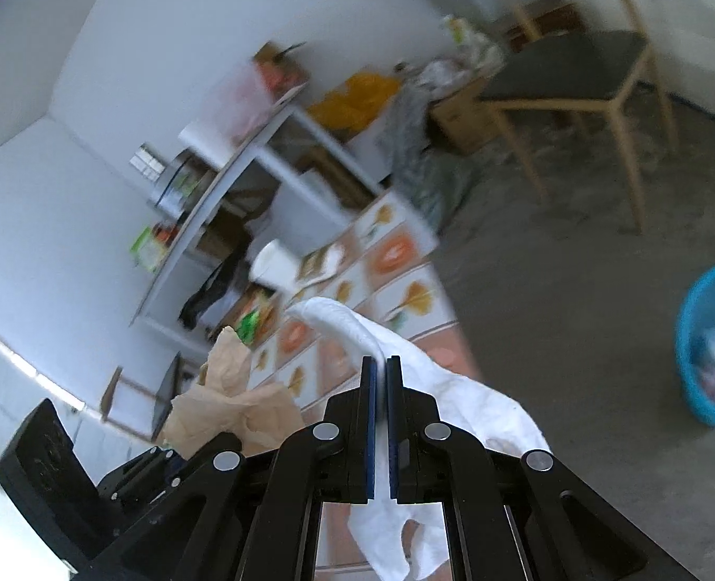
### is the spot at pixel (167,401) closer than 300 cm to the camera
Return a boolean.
True

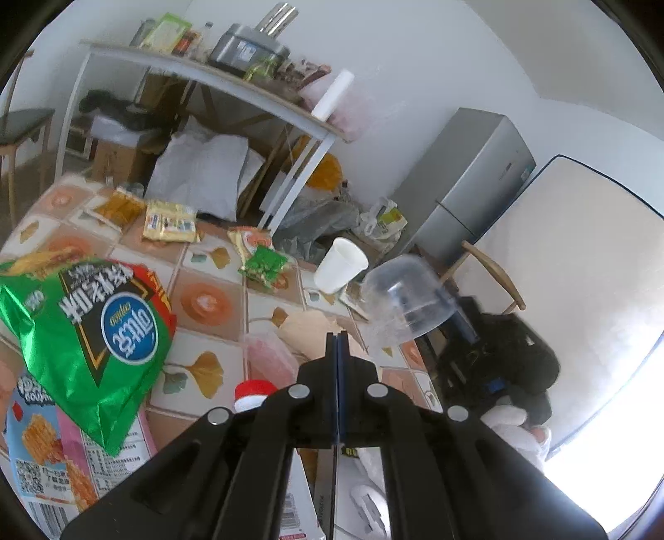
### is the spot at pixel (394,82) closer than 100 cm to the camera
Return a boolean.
False

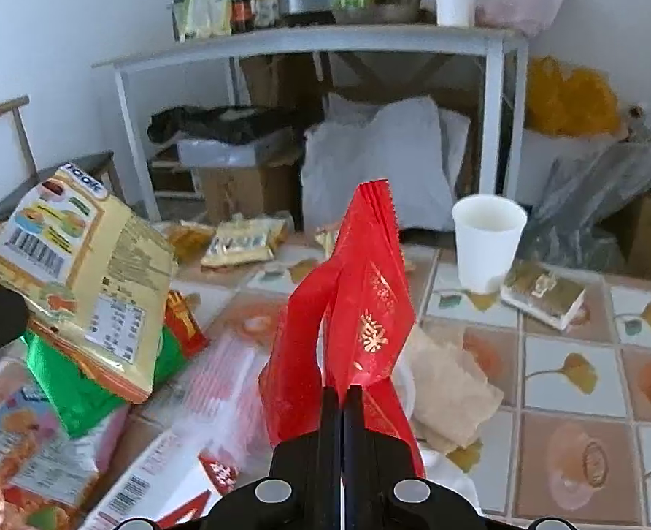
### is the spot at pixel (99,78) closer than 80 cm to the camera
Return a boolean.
False

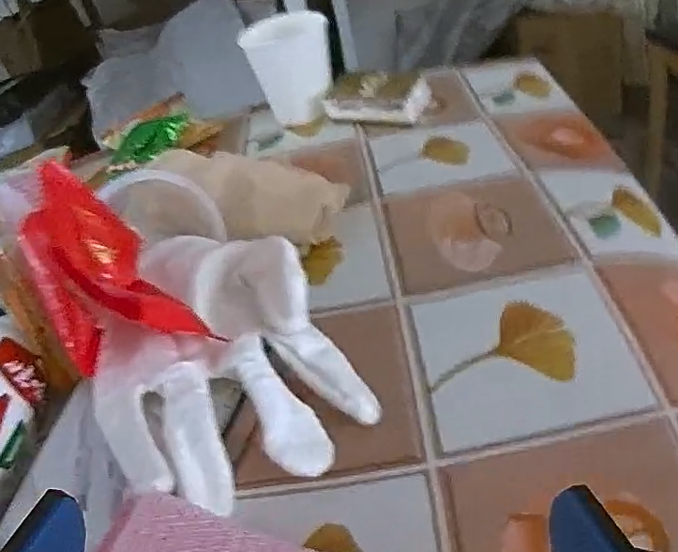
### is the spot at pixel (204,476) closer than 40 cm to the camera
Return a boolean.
True

